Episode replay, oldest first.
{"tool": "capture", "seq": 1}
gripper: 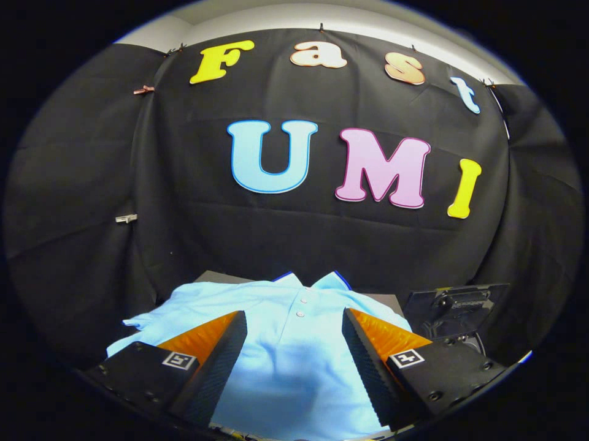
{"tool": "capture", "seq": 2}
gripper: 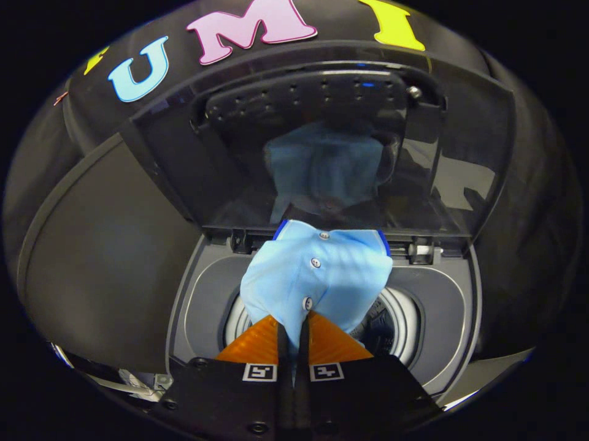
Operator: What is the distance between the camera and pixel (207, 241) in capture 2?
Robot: 28.3 cm
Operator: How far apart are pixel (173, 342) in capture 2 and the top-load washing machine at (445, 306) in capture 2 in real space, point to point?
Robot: 34.4 cm
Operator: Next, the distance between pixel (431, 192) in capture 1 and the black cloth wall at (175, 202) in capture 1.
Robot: 104.1 cm
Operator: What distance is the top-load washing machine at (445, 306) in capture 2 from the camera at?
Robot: 16.1 cm
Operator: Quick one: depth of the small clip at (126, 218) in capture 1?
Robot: 63.3 cm
